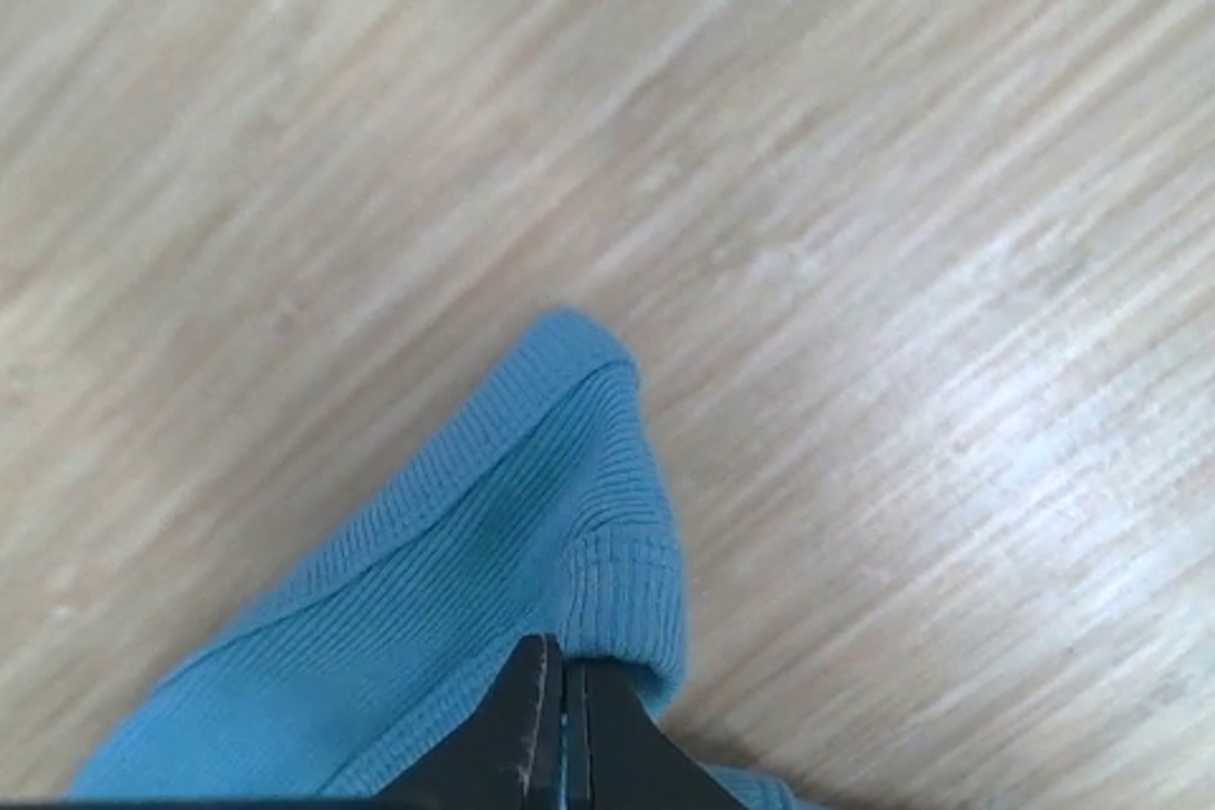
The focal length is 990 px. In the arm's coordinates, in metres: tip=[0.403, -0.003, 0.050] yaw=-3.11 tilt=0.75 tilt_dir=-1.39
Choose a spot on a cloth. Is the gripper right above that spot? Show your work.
Cloth: pixel (525, 525)
Where the gripper would land: (564, 670)
Error right in the picture ~ -0.012 m
Error up in the picture ~ 0.018 m
Picture right, in the arm's axes = (cos(yaw), sin(yaw)) = (cos(-3.11), sin(-3.11)) = (-1.000, -0.032)
Picture up, in the arm's axes = (-sin(yaw), cos(yaw)) = (0.032, -1.000)
Move = error right * picture right + error up * picture up = -0.012 * (-1.000, -0.032) + 0.018 * (0.032, -1.000) = (0.013, -0.018) m
Target = tip + move = (0.403, -0.003) + (0.013, -0.018) = (0.416, -0.021) m
Distance to move = sqrt(0.013**2 + (-0.018)**2) = 0.022 m
Lined up (within 0.02 m)? 0.022 >= 0.02, so no
